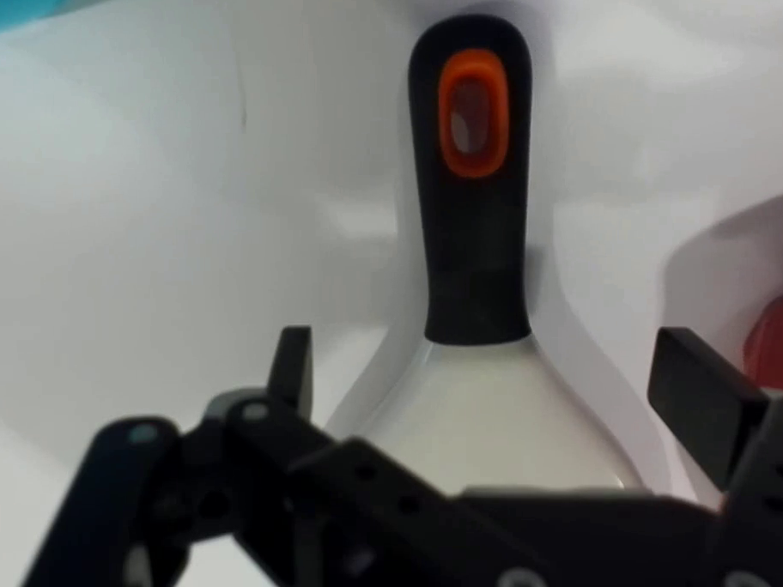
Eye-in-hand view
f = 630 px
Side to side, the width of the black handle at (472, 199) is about 3.6 centimetres.
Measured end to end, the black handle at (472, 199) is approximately 11.0 centimetres.
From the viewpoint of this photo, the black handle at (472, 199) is 21.1 centimetres away.
